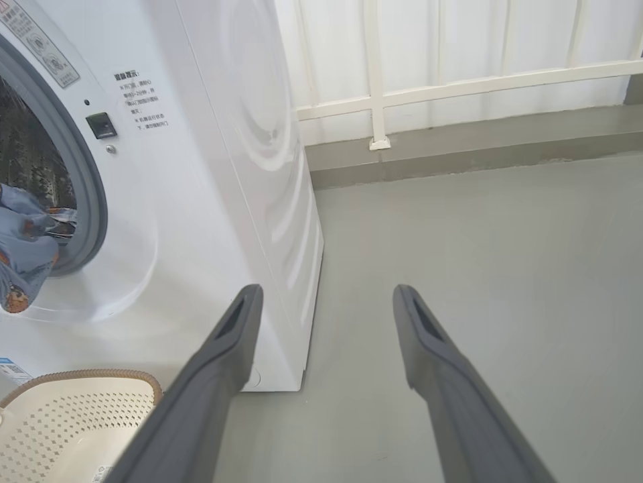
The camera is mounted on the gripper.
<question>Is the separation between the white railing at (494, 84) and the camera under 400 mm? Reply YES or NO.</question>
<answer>NO</answer>
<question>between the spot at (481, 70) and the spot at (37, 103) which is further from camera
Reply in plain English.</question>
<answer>Probably the spot at (481, 70).</answer>
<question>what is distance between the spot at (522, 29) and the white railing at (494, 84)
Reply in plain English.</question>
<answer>About 155 mm.</answer>
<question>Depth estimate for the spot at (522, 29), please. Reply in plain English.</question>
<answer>894 mm, roughly.</answer>
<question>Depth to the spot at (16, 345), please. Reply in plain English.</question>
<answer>Somewhere near 502 mm.</answer>
